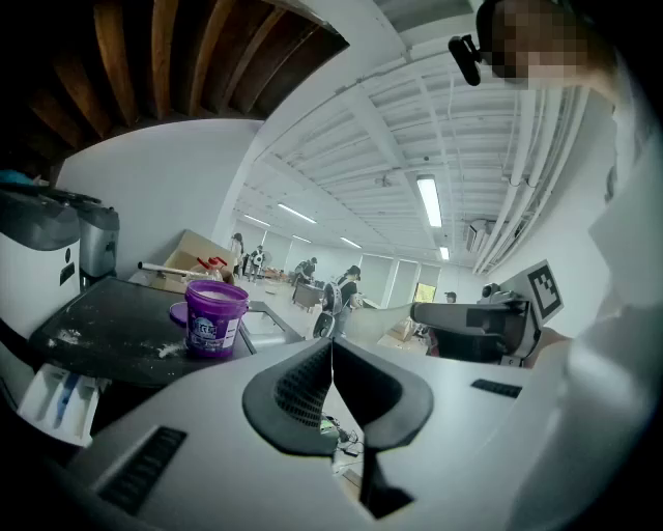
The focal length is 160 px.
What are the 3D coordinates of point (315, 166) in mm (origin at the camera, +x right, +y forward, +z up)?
(-230, 2260, 1535)

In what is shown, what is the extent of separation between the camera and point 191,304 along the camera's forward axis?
0.287 meters

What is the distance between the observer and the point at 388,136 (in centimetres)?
124.4

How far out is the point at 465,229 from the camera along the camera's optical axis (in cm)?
251.5

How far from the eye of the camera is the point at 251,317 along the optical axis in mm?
1233

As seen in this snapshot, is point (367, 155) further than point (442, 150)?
Yes

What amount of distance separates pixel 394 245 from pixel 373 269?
3.433 feet

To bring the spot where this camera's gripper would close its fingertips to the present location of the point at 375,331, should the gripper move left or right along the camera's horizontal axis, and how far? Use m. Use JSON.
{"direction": "right", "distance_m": 0.046}

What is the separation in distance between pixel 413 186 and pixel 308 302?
3706mm

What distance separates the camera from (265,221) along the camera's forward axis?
4713 mm

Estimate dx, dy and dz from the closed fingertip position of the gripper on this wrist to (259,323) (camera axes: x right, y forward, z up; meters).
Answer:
(-0.597, 1.093, -0.450)

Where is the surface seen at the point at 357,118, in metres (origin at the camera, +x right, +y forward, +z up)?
(0.240, 1.057, 1.241)

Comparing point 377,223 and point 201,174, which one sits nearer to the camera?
point 201,174

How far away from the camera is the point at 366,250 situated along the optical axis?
483.7 centimetres

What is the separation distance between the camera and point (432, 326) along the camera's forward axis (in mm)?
147

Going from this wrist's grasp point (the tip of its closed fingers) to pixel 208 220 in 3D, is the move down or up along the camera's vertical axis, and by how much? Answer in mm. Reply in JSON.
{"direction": "up", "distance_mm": 473}

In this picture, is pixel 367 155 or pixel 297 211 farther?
pixel 297 211

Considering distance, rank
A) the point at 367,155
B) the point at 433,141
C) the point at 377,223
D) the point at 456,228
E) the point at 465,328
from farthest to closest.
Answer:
the point at 377,223
the point at 456,228
the point at 367,155
the point at 433,141
the point at 465,328

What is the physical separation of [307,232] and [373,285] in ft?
8.590

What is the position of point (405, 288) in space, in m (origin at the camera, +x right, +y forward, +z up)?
(2.209, 4.295, -0.756)

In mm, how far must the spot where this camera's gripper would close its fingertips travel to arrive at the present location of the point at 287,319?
3730

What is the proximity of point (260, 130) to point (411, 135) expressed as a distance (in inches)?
62.91

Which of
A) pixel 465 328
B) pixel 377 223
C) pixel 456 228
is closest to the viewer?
pixel 465 328

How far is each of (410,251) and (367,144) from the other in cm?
353.8

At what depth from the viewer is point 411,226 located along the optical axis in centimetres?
343.4

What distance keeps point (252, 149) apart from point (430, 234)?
342.2cm

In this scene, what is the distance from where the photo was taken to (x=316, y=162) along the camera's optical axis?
2150mm
